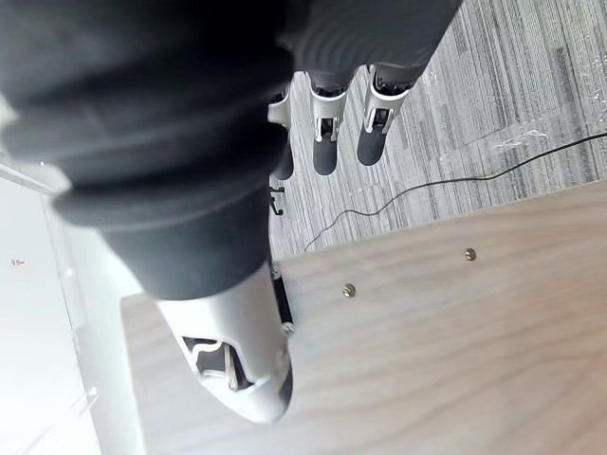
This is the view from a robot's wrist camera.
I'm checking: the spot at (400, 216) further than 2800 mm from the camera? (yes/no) No.
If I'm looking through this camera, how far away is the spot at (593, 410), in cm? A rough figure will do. About 18 cm.
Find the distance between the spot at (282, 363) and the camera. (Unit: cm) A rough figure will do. About 8 cm.
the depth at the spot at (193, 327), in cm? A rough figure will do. About 7 cm.
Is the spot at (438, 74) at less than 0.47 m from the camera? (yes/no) No.
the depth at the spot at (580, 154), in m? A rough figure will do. About 0.62 m.
